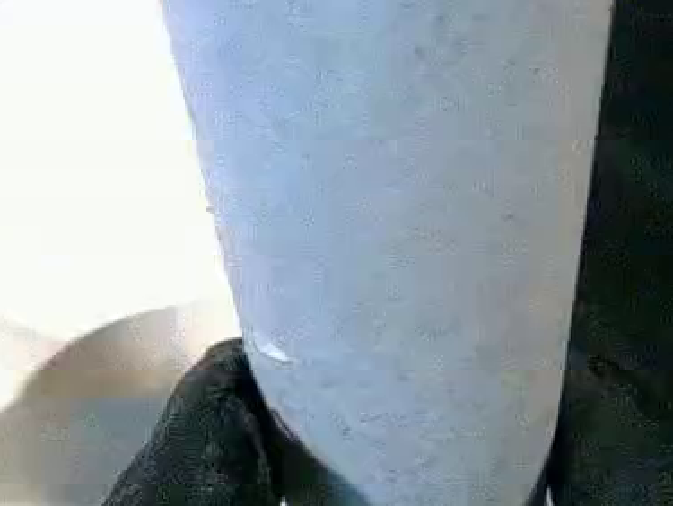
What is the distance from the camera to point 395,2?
0.173 ft

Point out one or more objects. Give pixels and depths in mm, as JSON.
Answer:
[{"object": "leg", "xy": [393, 205], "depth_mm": 61}]

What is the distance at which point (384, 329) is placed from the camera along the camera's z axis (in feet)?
0.220

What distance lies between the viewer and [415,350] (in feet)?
0.223

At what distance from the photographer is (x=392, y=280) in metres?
0.064
